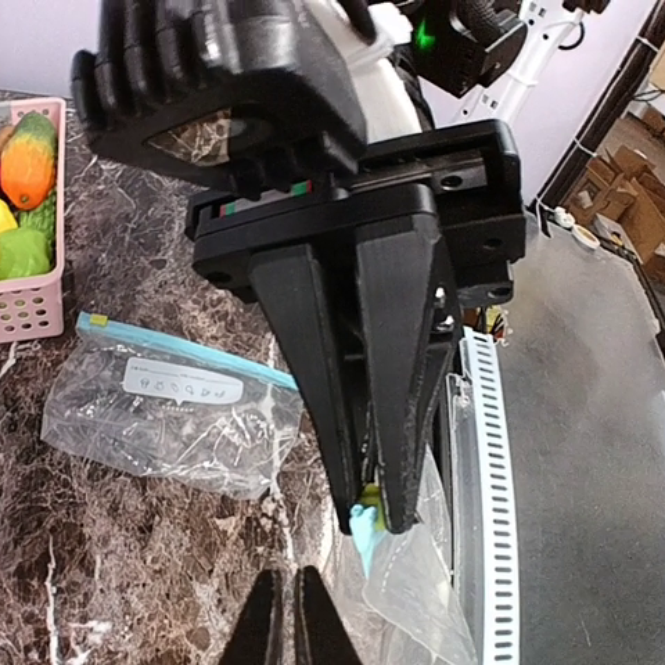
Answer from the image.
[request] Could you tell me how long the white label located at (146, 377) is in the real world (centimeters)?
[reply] 8.8 centimeters
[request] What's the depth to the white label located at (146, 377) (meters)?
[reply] 0.340 meters
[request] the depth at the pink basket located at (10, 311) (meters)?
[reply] 0.321 meters
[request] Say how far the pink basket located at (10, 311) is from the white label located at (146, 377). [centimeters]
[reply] 11.8 centimeters
